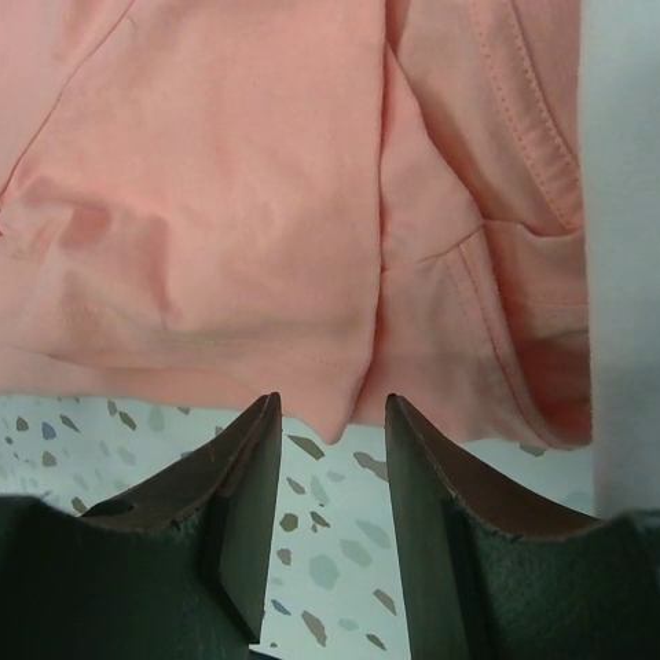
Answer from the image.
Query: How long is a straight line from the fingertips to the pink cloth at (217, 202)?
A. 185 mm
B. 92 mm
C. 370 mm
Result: B
